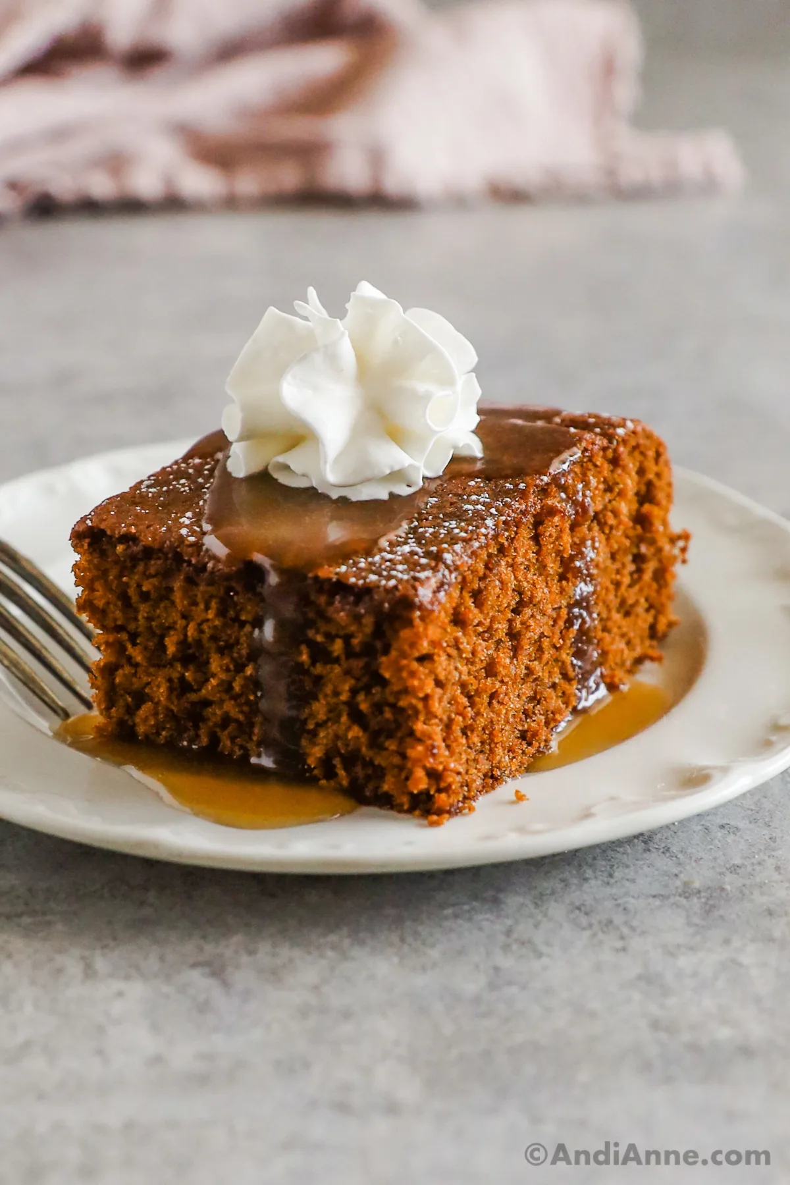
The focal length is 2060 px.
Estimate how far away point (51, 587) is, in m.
0.372
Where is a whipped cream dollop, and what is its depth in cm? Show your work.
Position in the image: (353, 398)
Edge pixels: (225, 408), (478, 389)
Size in pixels = √((478 − 225)² + (408 − 389)²) = 254 px
True size ≈ 4.2 cm
Depth = focal length × true size ÷ size in pixels = 2060 × 4.2 ÷ 254 = 34.1 cm
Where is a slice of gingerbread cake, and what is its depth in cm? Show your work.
Position in the image: (380, 580)
Edge pixels: (87, 613), (683, 542)
Size in pixels = √((683 − 87)² + (613 − 542)²) = 600 px
True size ≈ 9.6 cm
Depth = focal length × true size ÷ size in pixels = 2060 × 9.6 ÷ 600 = 33.0 cm
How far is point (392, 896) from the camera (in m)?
0.301
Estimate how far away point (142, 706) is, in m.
0.334
